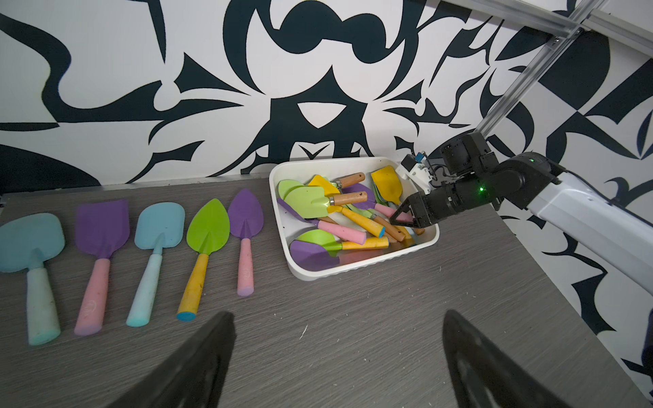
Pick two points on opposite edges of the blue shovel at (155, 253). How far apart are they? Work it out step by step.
Physical size ≈ 20.1 cm
Edge pixels: (144, 325), (164, 202)
Apparent size = √((164 - 144)² + (325 - 202)²) = 125 px
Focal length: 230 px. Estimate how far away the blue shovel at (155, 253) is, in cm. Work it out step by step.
Depth = focal length × physical size / apparent size = 230 × 20.1 / 125 = 37.0 cm
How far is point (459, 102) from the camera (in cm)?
68.0
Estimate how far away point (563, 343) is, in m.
0.515
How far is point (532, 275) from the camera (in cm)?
61.3
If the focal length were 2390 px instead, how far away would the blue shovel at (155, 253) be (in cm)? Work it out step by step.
Depth = focal length × physical size / apparent size = 2390 × 20.1 / 125 = 384.3 cm
